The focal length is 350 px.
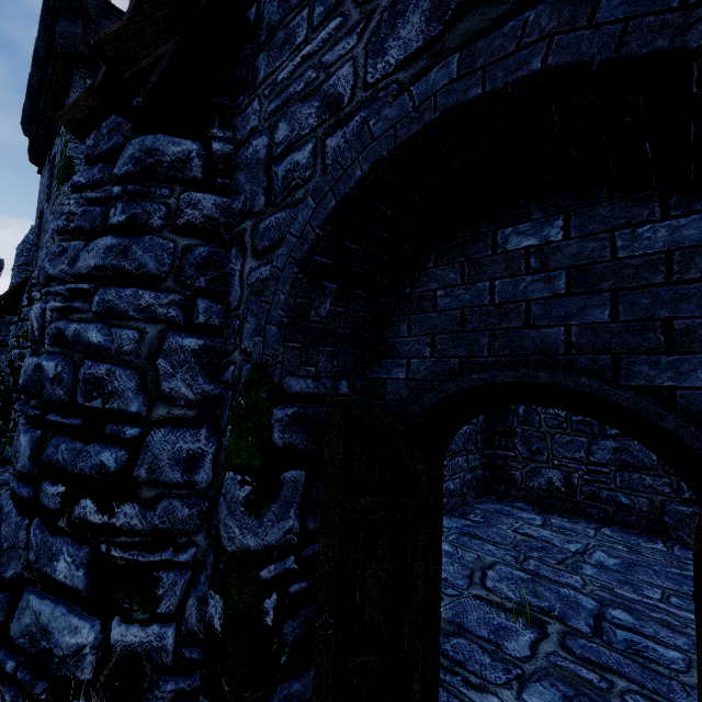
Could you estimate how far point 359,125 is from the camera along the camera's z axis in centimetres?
224

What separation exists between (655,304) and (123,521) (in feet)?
12.9

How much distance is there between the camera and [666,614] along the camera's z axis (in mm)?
4496

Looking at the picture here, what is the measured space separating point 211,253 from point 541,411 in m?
8.32

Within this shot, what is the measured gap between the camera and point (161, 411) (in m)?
3.02

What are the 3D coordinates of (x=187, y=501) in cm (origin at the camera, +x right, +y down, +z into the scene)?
(-134, 123, 287)

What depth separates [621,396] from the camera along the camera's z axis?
1.91m

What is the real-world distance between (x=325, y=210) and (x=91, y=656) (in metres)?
3.58

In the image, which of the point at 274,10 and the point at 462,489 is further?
the point at 462,489

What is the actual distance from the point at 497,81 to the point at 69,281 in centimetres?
397

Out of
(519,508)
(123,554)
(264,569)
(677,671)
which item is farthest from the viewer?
(519,508)

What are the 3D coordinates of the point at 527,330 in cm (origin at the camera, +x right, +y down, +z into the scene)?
(120, -14, 239)

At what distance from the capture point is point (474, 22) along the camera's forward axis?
1741 millimetres

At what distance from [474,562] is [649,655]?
87.5 inches

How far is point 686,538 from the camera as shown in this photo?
6.70m

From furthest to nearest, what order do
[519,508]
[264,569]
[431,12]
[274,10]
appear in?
[519,508] > [274,10] > [264,569] > [431,12]

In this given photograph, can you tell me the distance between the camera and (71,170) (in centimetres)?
1259

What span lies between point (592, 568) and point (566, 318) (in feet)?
18.2

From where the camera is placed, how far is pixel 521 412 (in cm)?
888

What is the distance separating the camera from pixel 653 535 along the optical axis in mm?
6977

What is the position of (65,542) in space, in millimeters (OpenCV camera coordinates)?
(-2267, 1519, 2785)

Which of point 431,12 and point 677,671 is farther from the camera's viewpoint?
point 677,671

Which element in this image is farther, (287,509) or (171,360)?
(171,360)
